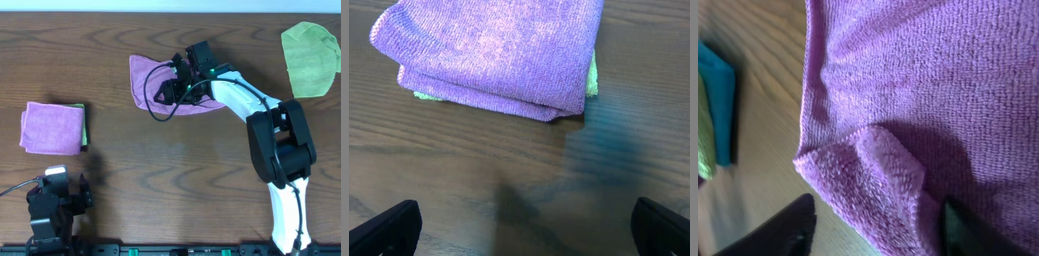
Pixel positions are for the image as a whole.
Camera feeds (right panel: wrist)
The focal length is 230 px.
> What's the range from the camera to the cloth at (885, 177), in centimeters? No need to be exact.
10 cm
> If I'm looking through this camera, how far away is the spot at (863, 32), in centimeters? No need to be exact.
13 cm
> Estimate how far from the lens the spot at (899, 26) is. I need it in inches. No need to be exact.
4 in
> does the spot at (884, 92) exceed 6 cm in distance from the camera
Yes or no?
yes
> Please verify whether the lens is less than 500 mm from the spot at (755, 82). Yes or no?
yes
